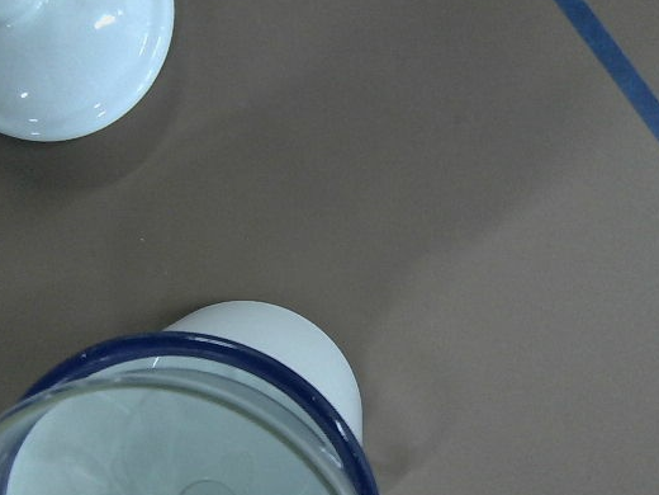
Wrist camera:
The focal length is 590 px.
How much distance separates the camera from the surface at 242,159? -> 0.248 m
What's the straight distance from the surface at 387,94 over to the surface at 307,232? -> 0.066 m
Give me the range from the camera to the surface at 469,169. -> 0.245 m
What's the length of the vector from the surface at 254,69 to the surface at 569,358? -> 0.178 m
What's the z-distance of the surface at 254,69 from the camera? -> 0.248 m
